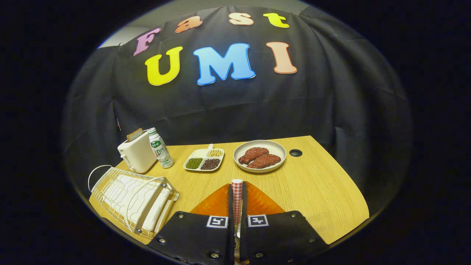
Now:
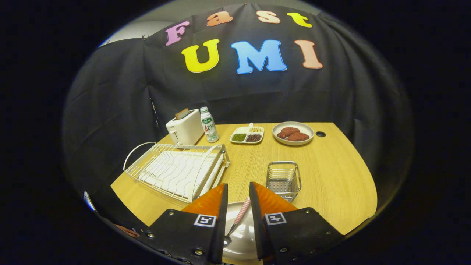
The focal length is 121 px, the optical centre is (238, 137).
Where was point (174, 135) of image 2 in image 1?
[126, 159]
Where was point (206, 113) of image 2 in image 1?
[154, 135]
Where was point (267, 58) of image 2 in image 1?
[232, 65]
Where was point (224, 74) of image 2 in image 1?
[185, 86]
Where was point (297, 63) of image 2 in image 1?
[268, 68]
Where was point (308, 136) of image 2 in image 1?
[279, 158]
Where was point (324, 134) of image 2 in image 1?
[300, 153]
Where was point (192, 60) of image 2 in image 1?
[153, 71]
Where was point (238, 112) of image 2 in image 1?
[199, 129]
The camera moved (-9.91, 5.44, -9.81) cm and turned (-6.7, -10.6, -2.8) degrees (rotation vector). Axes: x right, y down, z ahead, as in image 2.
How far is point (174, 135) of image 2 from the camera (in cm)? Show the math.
In image 1: (126, 159)
Lens distortion: too large to triangulate
Depth ≈ 51.9 cm
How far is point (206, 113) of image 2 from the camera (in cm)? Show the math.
In image 1: (154, 135)
Lens distortion: too large to triangulate
Depth ≈ 52.8 cm
